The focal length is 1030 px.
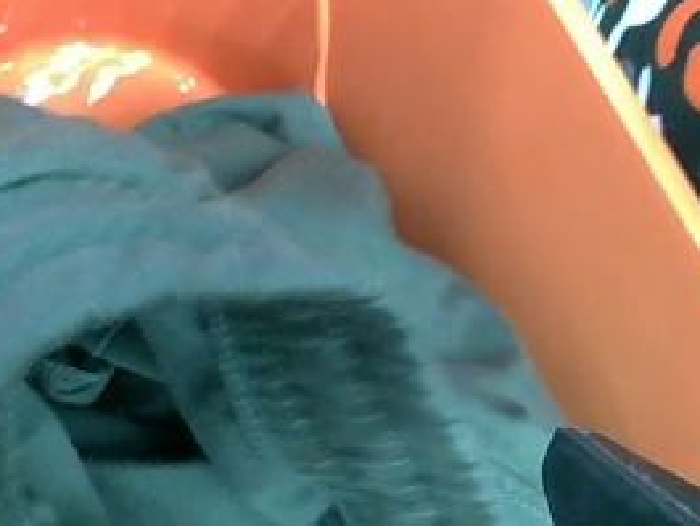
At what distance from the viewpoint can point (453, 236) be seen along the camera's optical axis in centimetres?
30.8

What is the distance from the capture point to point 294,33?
0.32 metres

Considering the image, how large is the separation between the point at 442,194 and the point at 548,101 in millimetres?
56

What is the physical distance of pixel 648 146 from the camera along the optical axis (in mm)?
243

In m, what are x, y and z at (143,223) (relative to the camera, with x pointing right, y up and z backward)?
(-0.033, 0.006, -0.162)

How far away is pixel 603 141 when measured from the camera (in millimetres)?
248

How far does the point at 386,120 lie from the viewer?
0.31m

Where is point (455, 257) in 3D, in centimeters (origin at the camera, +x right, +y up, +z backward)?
(3.1, 0.1, -31.2)

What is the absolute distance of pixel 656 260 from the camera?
0.829 feet

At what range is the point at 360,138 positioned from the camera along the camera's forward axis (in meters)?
0.32

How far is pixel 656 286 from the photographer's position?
25.6 cm

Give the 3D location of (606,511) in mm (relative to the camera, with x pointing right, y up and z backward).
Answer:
(32, -31, -130)

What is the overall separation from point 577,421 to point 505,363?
57 mm

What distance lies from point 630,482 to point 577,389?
0.18 m

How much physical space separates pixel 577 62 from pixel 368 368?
10.2 cm

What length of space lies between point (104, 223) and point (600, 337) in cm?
16.2

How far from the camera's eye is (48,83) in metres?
0.34
